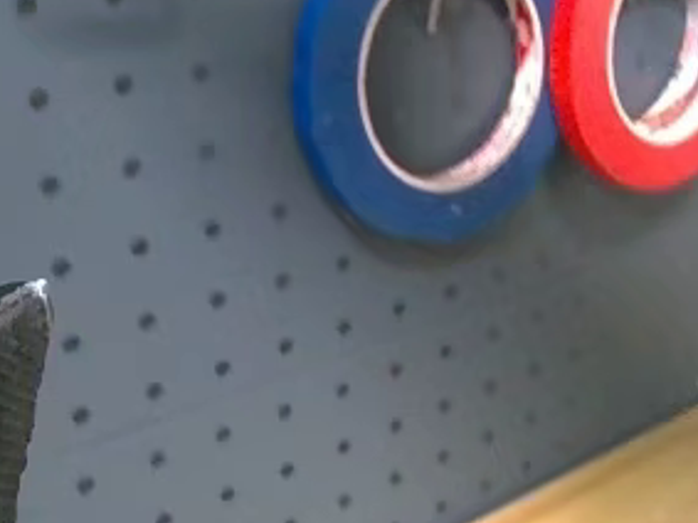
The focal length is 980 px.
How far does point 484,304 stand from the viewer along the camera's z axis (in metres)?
0.389

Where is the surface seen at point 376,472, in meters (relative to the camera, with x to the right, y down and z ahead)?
(0.010, 0.083, 0.387)

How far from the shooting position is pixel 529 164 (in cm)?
35.5

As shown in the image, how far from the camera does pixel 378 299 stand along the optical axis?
1.162 ft

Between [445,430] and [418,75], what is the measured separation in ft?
0.511

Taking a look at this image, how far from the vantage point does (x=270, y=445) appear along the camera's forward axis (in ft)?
1.150

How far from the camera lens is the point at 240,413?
33.7 cm

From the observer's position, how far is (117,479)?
316mm

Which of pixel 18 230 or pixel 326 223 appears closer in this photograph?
pixel 18 230

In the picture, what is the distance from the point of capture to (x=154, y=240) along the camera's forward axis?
0.289 metres

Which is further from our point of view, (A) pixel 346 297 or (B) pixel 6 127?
(A) pixel 346 297

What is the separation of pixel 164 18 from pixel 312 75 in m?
0.047

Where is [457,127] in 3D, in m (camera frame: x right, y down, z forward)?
(0.037, -0.047, 0.337)

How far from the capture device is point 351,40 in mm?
291

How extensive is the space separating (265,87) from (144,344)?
89 millimetres

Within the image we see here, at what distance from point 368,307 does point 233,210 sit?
0.074 metres

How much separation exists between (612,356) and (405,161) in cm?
17.7

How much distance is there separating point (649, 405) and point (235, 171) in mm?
276

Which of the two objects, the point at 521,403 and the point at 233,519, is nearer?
the point at 233,519

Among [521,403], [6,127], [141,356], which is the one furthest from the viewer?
[521,403]

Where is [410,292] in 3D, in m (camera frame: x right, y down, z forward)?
(0.022, 0.011, 0.363)

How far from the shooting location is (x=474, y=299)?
1.262ft

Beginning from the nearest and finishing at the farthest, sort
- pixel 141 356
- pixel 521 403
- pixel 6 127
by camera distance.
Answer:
1. pixel 6 127
2. pixel 141 356
3. pixel 521 403
